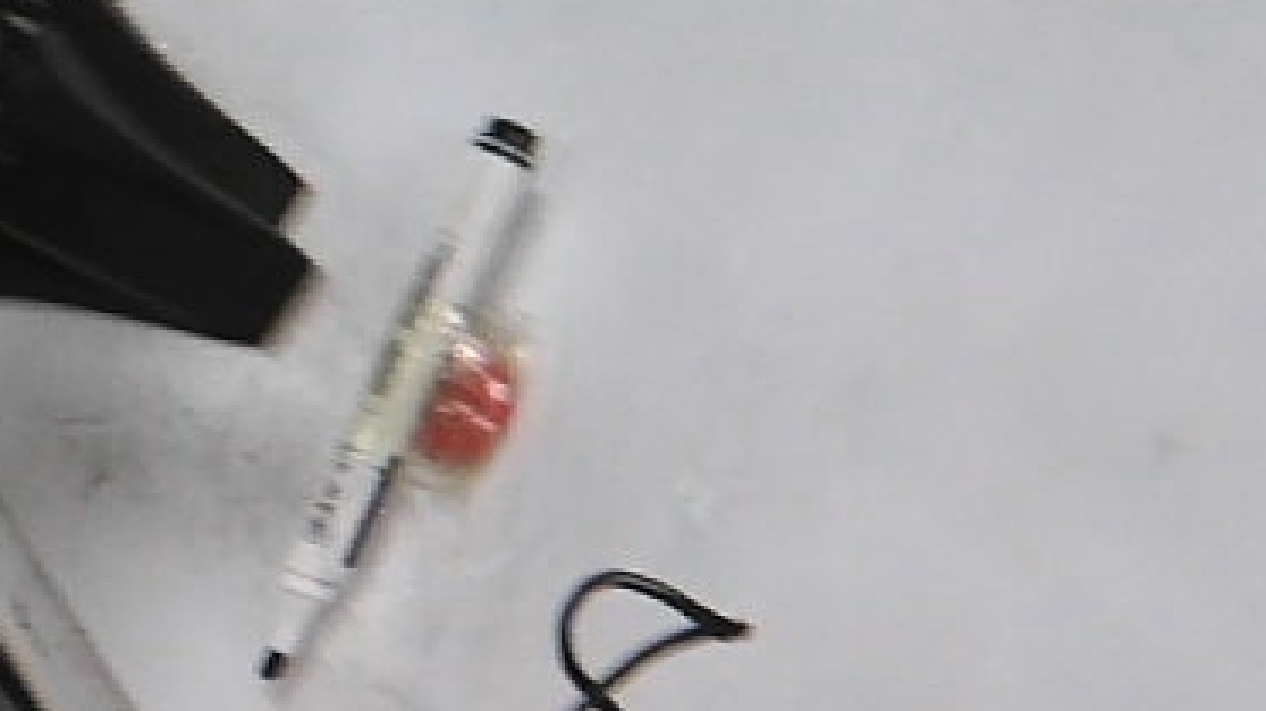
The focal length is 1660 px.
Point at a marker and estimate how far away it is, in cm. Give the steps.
Pixel: (345, 505)
Edge pixels: (275, 678), (519, 128)
Apparent size = sqrt((519 - 275)**2 + (678 - 128)**2) = 602 px
Real size ~ 13.6 cm
Distance = focal length * real size / apparent size = 1660 * 13.6 / 602 = 37.5 cm
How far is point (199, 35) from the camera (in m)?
0.460
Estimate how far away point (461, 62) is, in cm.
41.4
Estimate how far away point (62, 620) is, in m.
0.430
